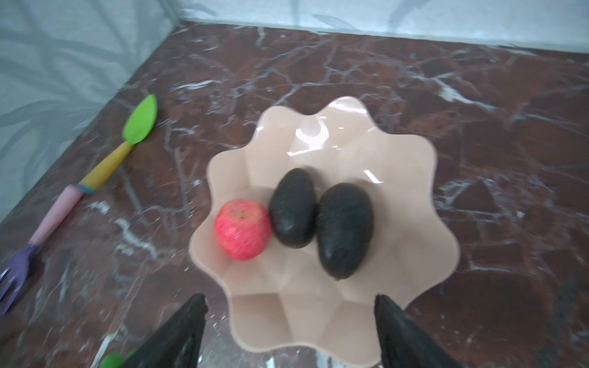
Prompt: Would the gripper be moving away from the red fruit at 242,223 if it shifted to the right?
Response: Yes.

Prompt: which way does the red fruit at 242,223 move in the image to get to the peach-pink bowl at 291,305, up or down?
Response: Down.

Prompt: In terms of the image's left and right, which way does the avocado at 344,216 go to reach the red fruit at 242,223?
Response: Left.

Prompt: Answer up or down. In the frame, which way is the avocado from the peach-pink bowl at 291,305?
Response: Up.

